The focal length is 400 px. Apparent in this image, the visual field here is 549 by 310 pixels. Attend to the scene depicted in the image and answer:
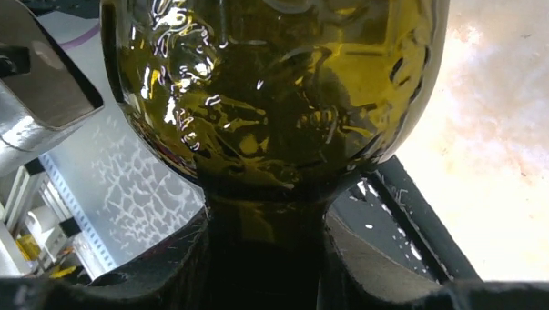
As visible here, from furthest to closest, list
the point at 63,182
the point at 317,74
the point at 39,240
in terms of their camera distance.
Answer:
the point at 39,240
the point at 63,182
the point at 317,74

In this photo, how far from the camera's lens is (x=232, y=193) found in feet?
0.313

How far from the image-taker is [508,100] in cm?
22.8

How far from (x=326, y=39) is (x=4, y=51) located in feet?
0.274

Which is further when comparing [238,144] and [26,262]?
[26,262]

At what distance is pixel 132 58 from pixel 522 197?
9.69 inches

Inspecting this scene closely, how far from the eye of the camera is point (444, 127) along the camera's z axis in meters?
0.256

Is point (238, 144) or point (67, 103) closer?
point (238, 144)

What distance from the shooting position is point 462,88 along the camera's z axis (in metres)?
0.241

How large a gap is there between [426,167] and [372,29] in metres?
0.213

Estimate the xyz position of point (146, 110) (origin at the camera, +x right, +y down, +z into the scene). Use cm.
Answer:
(-3.0, -1.1, 9.3)

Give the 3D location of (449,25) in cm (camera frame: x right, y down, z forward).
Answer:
(10.5, -7.8, 23.3)

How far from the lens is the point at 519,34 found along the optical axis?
0.214m

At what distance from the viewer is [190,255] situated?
89mm

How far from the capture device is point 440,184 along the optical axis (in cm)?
27.1

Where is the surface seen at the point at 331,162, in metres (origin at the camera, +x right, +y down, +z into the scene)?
(0.013, 0.002, 0.090)

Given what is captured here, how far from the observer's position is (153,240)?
1.714 ft

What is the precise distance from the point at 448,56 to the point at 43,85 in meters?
0.219

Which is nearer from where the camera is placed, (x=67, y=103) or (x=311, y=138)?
(x=311, y=138)

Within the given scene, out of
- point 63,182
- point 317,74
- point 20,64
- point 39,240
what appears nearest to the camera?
point 317,74

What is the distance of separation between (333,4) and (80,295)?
6.6cm

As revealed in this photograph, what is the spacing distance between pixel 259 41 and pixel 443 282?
0.281 m

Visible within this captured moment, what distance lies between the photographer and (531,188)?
0.779ft
